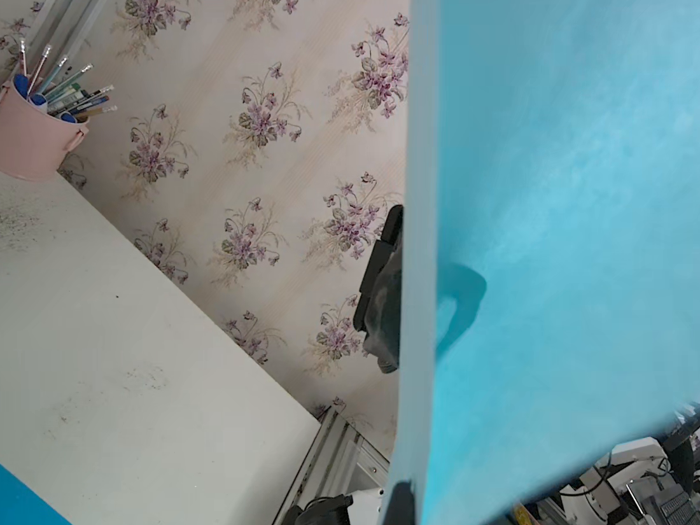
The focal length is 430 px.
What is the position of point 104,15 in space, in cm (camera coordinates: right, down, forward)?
(-38.8, -37.8, 77.5)

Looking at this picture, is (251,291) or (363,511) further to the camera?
(251,291)

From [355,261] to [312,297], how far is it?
4.16 inches

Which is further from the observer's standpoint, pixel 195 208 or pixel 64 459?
pixel 195 208

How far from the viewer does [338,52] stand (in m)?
0.69

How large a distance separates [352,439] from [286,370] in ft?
0.58

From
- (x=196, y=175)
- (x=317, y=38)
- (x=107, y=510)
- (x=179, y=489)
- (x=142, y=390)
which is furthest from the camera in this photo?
(x=196, y=175)

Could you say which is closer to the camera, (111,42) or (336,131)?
(336,131)

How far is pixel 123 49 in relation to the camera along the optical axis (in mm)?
783

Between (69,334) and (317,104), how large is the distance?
0.46 metres

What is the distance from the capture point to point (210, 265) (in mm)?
850

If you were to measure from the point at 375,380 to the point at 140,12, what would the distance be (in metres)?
0.71

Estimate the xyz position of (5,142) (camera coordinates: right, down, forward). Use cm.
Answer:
(-48.8, -16.4, 71.6)

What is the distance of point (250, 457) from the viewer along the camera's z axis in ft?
2.19

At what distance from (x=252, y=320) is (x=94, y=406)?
0.31 metres

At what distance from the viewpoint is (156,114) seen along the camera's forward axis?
800 millimetres

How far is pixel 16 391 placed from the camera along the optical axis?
0.54m

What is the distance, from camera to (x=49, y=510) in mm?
484

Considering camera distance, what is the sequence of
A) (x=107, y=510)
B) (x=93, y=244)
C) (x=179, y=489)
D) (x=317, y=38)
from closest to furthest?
(x=107, y=510), (x=179, y=489), (x=317, y=38), (x=93, y=244)

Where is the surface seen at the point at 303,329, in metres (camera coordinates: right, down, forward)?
(-0.078, 0.118, 0.837)

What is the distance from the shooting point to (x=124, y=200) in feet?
2.82

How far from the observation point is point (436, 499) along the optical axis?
85 millimetres

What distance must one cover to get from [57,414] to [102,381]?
64 millimetres
